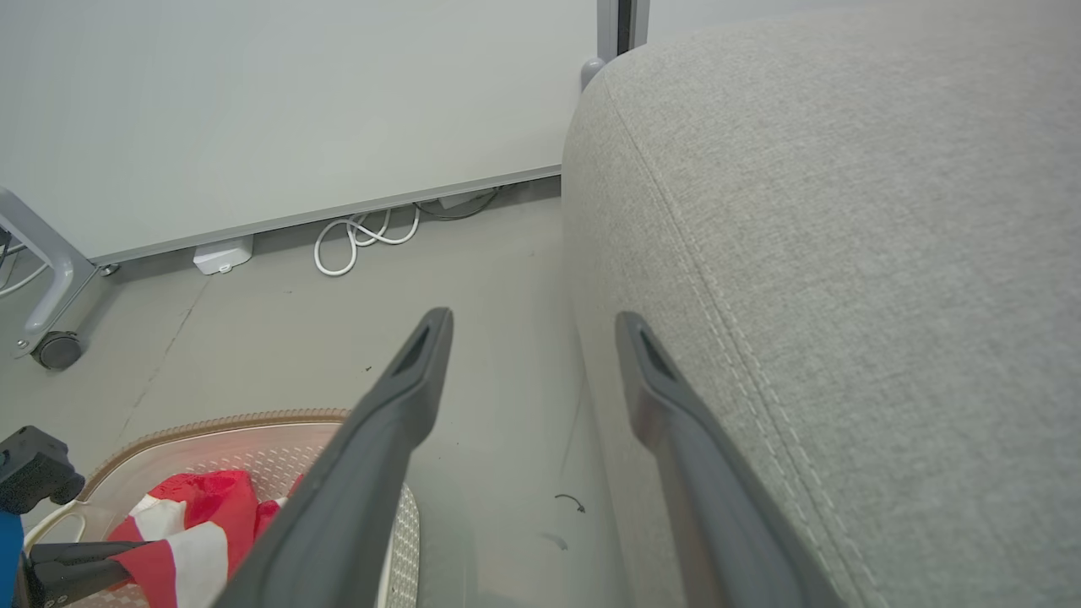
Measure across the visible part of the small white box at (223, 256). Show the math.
Physical span ≈ 10.0 cm
Opposite edges: (194, 263), (251, 251)
Apparent span = √((251 - 194)² + (263 - 251)²) = 58 px
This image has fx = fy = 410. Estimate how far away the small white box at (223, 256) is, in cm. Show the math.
Distance from the camera = focal length × physical span / apparent span = 410 × 10.0 / 58 = 70.7 cm
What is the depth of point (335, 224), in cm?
79.6
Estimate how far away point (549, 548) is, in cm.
40.3
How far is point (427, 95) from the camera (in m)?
0.599
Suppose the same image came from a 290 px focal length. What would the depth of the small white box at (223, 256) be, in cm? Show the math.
Distance from the camera = focal length × physical span / apparent span = 290 × 10.0 / 58 = 50.0 cm
